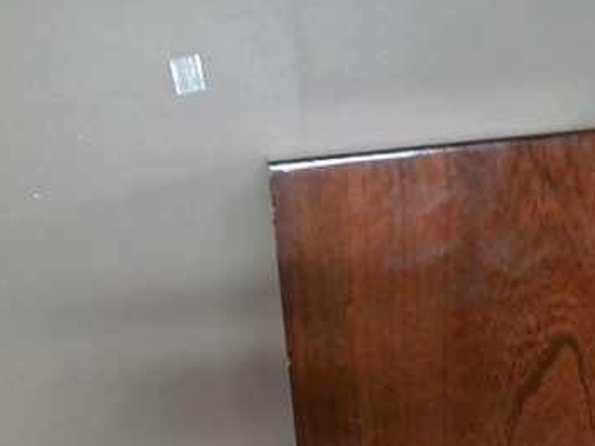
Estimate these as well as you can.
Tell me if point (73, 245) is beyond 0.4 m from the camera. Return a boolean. true
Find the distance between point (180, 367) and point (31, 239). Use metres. 0.171 m
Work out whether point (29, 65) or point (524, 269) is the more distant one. point (29, 65)
